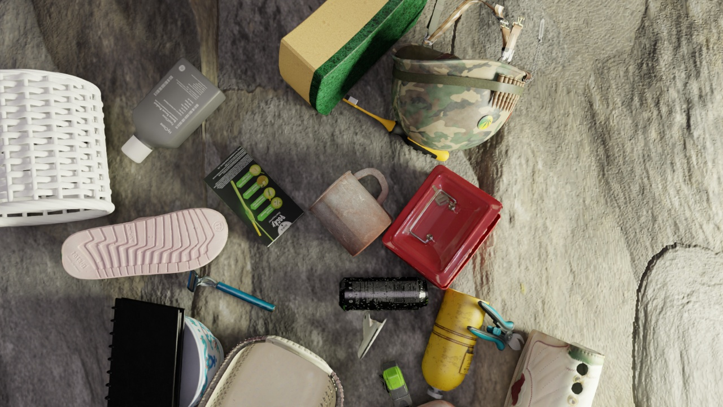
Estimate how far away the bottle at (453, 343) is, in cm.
80.8
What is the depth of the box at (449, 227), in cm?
81.5
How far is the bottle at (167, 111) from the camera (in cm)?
82.7
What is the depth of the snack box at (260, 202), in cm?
83.4
